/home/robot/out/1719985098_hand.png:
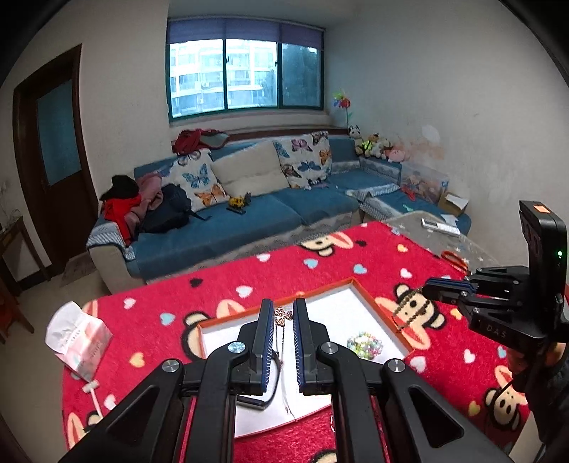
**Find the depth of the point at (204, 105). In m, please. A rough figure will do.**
2.0 metres

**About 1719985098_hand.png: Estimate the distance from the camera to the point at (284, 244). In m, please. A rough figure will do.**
1.4 metres

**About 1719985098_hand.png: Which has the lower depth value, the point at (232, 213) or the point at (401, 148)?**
The point at (232, 213)

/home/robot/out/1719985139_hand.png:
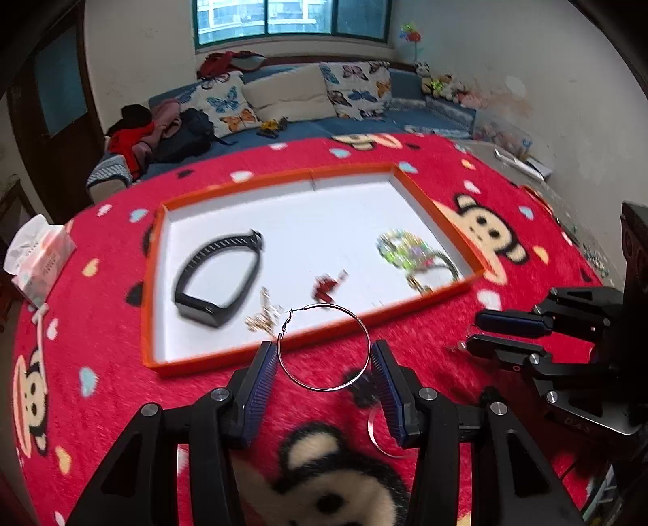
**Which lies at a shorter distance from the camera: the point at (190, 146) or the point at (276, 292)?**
The point at (276, 292)

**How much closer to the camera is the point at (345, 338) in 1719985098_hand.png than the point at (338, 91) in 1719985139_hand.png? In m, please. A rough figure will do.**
1.0 metres

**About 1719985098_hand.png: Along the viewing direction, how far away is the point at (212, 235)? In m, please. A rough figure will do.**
1.2 metres

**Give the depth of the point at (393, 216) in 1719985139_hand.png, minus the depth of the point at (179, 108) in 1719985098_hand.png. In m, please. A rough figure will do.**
-1.6 metres

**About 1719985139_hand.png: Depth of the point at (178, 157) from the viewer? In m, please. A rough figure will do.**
1.0 metres

